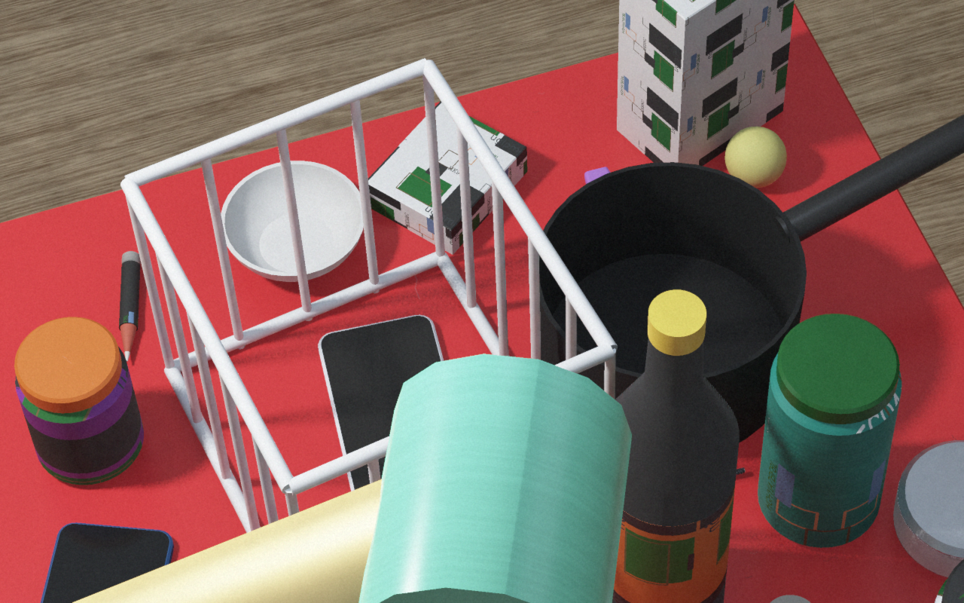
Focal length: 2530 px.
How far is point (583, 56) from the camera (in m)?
2.94
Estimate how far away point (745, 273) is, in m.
1.68
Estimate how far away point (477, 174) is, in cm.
171.6
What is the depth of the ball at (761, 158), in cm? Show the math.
Real size: about 4.1 cm
Edge pixels: (729, 142), (783, 169)
Size in pixels = sqrt((783 - 729)^2 + (169 - 142)^2) = 60 px
Distance from the camera = focal length * real size / size in pixels = 2530 * 4.1 / 60 = 172.9 cm
